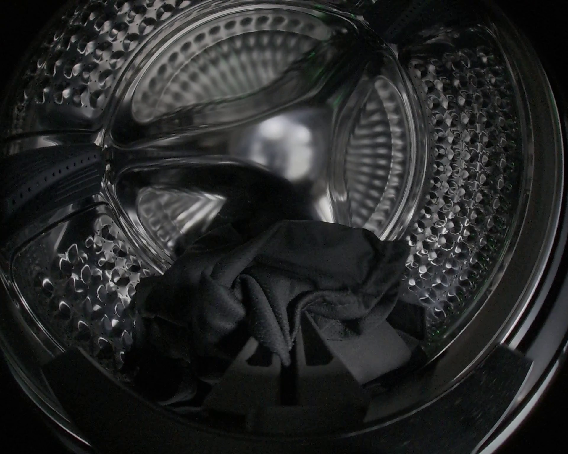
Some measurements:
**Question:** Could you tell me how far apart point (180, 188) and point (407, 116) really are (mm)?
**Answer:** 378mm

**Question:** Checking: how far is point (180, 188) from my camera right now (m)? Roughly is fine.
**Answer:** 0.16m

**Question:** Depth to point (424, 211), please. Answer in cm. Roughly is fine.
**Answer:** 20cm

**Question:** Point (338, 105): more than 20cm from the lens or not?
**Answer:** no

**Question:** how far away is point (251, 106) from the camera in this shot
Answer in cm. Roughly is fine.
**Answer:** 12cm

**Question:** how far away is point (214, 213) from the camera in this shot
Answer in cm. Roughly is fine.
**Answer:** 19cm

